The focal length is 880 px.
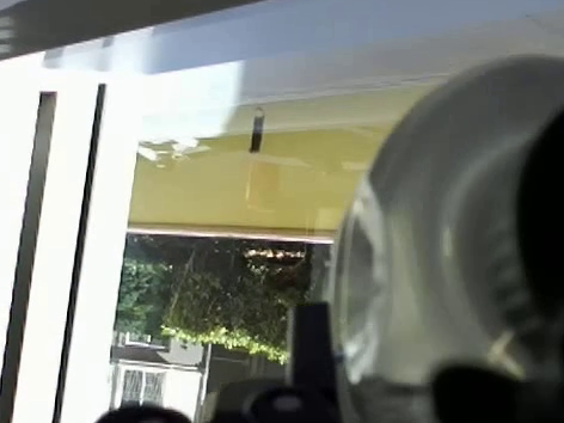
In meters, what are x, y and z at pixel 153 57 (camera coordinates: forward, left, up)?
(0.768, 0.110, 0.132)

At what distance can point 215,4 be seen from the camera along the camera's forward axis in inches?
24.34

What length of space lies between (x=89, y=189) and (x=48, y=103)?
0.367 ft

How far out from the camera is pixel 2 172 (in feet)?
3.868

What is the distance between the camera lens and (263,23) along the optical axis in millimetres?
622

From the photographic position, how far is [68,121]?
41.52 inches

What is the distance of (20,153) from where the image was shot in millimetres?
1122

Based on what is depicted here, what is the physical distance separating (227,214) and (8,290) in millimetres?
940

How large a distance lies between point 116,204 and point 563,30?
0.640 m

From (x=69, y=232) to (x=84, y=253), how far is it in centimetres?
3.1

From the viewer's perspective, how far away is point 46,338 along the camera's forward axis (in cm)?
104.6

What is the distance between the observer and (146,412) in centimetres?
11.6

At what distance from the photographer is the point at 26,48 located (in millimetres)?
849

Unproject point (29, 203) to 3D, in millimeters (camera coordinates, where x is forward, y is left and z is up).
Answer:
(1057, 302, 8)

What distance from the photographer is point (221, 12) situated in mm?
621

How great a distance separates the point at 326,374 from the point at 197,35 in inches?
22.78

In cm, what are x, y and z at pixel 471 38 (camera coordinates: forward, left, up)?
(65.1, -14.0, 12.7)
